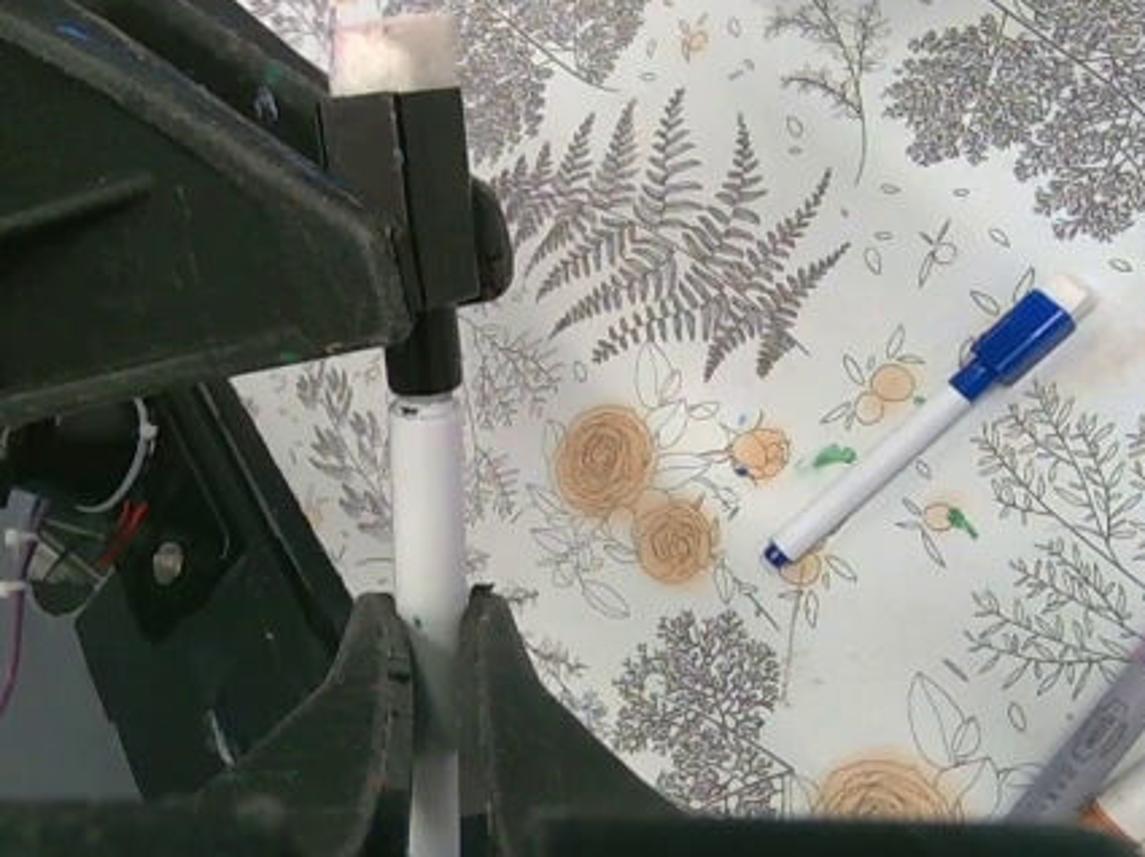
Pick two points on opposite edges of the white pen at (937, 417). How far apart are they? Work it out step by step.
Physical size ≈ 11.3 cm
Endpoints: (778, 568), (1078, 285)
Size in pixels = √((1078 − 778)² + (568 − 285)²) = 412 px
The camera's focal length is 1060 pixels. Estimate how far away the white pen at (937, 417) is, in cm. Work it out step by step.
Distance = focal length × physical size / size in pixels = 1060 × 11.3 / 412 = 29.1 cm
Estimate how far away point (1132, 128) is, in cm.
28.9
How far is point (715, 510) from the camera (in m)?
0.338
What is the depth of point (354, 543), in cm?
43.0
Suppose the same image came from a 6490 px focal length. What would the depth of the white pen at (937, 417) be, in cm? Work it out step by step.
Distance = focal length × physical size / size in pixels = 6490 × 11.3 / 412 = 178.0 cm
